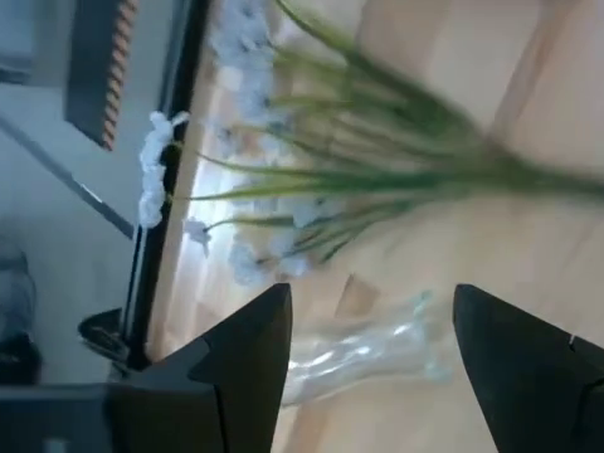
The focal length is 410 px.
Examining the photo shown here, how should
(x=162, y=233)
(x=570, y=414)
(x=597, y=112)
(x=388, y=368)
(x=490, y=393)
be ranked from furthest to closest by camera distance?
1. (x=162, y=233)
2. (x=388, y=368)
3. (x=597, y=112)
4. (x=490, y=393)
5. (x=570, y=414)

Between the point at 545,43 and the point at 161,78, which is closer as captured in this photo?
the point at 545,43

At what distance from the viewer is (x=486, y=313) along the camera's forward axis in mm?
84

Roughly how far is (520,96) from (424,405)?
0.183 metres

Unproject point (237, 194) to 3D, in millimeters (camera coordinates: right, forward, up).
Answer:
(-48, 314, 24)

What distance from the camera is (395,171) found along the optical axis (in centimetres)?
23.2

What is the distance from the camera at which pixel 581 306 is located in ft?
0.603

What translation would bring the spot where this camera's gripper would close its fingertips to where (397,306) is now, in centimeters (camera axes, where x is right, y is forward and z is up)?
(3.9, 13.7, -2.9)

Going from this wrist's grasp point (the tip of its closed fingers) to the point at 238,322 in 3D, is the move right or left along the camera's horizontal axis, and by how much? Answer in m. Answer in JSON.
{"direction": "left", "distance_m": 0.032}

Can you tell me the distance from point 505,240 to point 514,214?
0.047 ft

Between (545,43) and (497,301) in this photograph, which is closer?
(497,301)

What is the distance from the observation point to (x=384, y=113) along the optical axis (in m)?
0.234

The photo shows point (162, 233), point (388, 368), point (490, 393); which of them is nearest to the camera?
point (490, 393)

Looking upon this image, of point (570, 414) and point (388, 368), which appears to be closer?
point (570, 414)

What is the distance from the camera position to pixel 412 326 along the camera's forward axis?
241mm

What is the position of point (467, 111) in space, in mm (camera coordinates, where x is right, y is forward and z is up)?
(87, 207, 60)

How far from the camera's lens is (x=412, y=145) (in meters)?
0.226

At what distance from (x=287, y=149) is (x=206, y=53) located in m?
0.111

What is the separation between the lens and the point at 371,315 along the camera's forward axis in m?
0.258

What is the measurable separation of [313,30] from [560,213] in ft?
0.593

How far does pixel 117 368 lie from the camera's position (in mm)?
421

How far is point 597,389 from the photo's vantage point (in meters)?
0.053

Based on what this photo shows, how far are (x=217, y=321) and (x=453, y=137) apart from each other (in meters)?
0.244

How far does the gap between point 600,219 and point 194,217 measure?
287 millimetres

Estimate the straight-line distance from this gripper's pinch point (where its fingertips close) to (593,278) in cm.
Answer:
13.8

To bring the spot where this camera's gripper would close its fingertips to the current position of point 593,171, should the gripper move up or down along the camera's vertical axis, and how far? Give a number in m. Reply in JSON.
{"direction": "up", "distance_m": 0.045}

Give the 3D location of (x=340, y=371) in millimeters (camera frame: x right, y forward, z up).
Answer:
(27, 278, -100)
